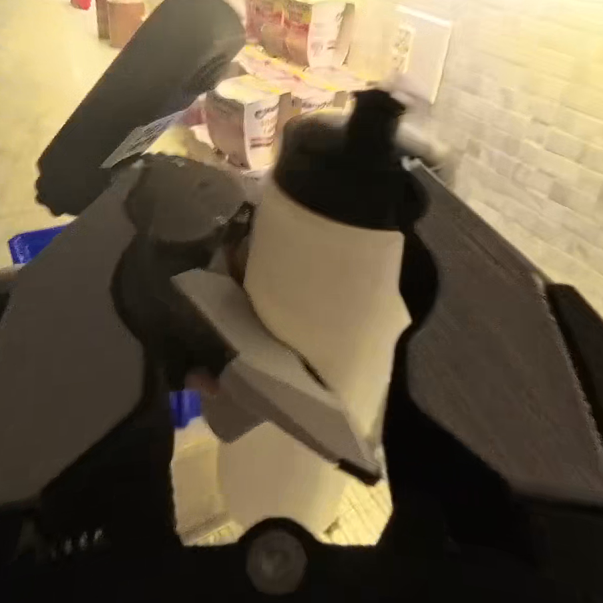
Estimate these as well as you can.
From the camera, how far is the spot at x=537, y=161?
I'd say 66.5 cm.
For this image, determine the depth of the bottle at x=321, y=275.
I'd estimate 18.4 cm.
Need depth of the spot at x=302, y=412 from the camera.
It's roughly 19.4 cm from the lens.
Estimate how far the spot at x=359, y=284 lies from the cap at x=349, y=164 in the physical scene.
About 4.1 cm, straight-line.
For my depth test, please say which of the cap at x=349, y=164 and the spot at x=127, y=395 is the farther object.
The cap at x=349, y=164, I'd say.
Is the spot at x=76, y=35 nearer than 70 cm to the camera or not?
No.
